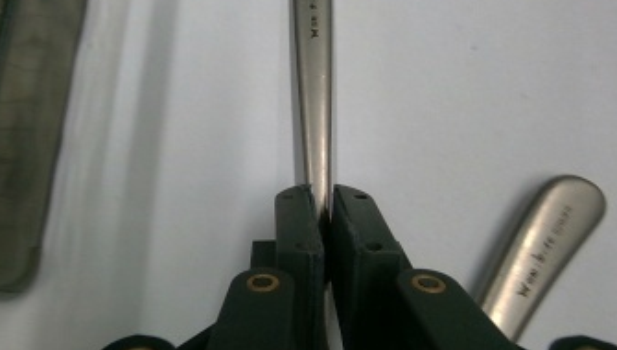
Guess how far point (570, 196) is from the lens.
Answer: 11.2cm
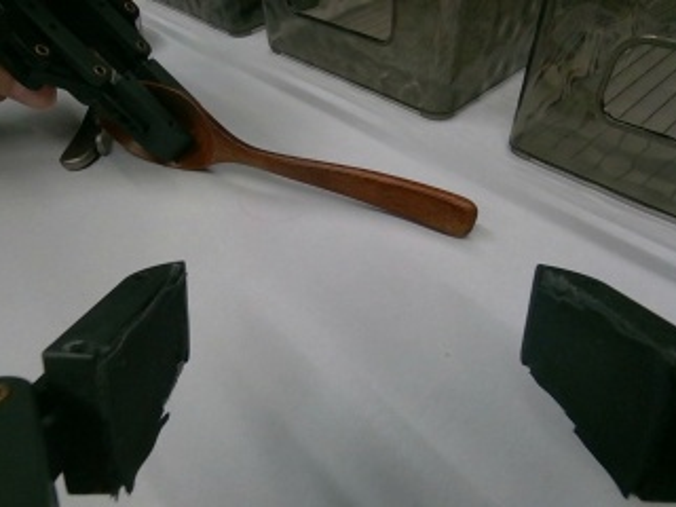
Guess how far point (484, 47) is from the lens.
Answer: 23.1cm
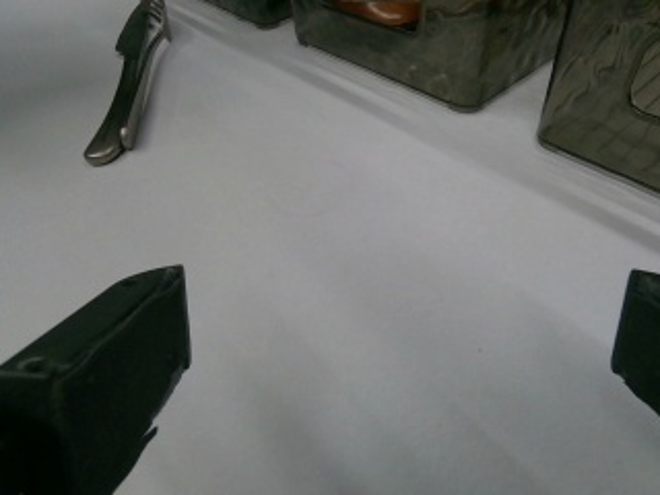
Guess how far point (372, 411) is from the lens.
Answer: 13.1cm
